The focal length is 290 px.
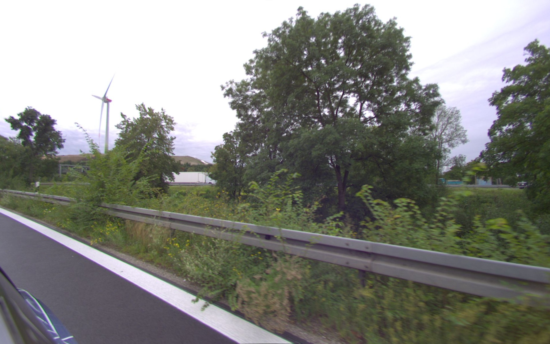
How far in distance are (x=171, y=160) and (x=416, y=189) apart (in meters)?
27.7

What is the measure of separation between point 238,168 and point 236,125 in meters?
18.1

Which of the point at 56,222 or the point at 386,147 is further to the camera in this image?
the point at 386,147

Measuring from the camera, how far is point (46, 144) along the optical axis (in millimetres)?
38820

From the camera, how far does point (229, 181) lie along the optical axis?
145ft

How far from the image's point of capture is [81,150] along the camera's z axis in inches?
326

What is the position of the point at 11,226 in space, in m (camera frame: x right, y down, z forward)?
(-7.78, 1.61, 8.56)

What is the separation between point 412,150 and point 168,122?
82.1 ft

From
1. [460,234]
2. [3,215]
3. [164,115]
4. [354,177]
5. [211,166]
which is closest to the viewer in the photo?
[3,215]

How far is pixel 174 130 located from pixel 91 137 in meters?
24.6

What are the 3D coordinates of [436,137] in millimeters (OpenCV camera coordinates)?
(7965, -1588, 13760)

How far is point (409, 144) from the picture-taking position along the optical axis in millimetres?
13340

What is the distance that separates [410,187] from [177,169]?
1079 inches

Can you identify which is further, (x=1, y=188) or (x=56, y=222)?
(x=1, y=188)

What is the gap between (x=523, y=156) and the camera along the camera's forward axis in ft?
49.9

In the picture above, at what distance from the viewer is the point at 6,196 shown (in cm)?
1477

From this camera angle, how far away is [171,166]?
33.8 meters

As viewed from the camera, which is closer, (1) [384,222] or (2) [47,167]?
(1) [384,222]

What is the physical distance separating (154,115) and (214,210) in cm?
2665

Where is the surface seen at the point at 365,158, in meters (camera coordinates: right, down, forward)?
(5.42, -0.68, 16.31)

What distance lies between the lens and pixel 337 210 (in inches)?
662

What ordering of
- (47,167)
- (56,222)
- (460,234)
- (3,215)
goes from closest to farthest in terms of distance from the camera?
(56,222), (3,215), (460,234), (47,167)

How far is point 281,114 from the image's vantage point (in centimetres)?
1582
